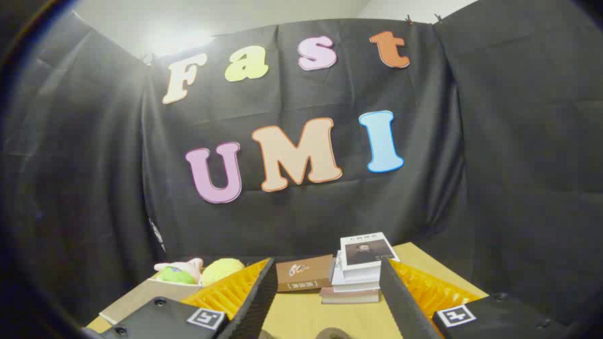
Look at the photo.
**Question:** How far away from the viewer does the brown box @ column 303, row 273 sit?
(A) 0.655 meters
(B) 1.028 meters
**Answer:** A

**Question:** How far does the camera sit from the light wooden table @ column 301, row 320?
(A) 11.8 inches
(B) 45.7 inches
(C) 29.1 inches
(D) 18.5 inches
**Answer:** D

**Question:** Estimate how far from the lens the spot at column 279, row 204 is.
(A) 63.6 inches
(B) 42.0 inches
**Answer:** B

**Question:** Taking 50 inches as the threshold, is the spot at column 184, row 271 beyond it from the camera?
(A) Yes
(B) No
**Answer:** B

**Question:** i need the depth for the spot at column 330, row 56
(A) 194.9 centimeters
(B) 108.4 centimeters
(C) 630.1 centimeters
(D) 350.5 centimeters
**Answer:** B

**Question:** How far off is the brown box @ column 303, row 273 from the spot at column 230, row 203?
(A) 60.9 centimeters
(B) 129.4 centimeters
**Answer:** A

